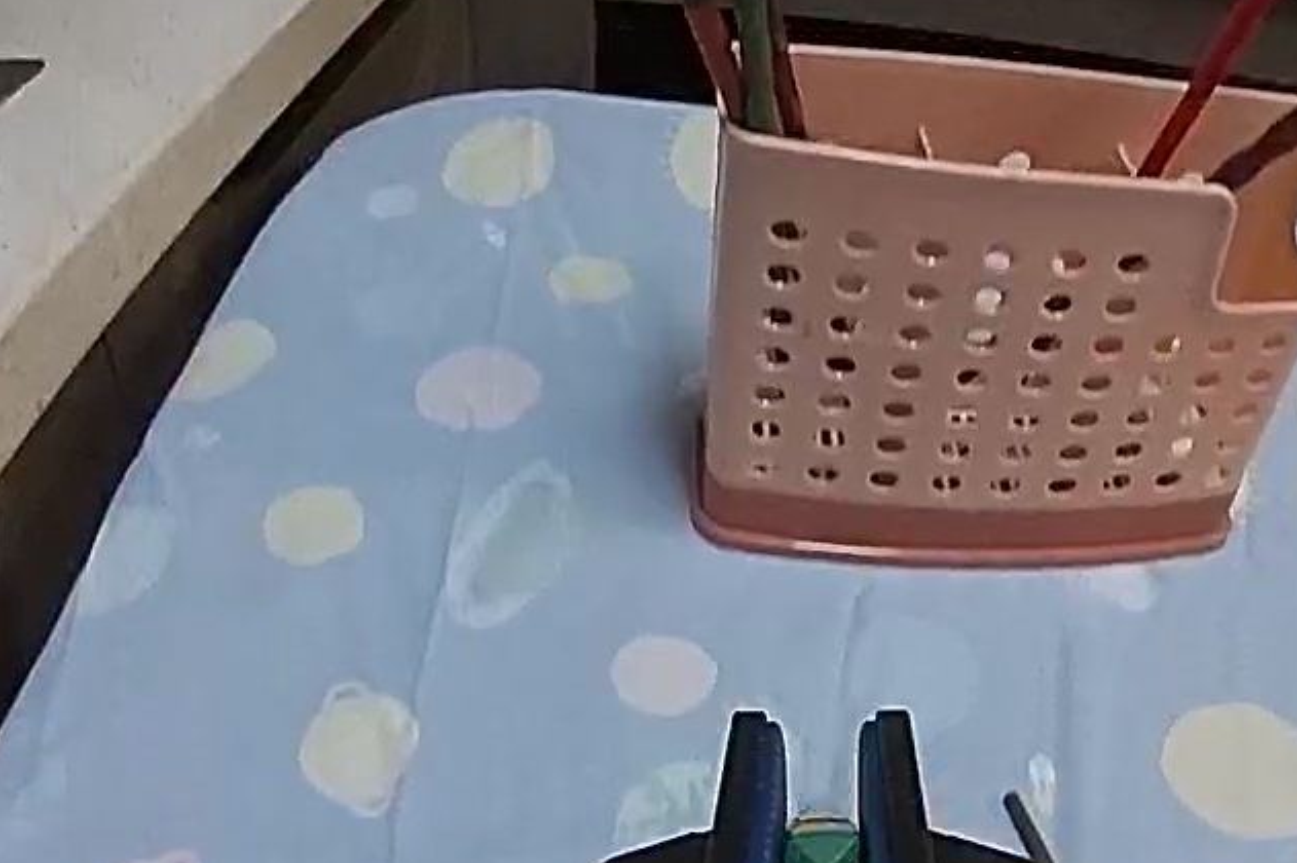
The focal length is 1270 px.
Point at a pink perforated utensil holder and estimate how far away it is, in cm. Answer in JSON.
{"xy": [981, 340], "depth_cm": 35.3}
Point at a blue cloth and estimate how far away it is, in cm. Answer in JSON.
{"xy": [399, 638], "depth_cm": 35.3}
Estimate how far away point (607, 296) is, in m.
0.49
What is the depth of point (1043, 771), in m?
0.35
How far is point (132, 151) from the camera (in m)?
0.44
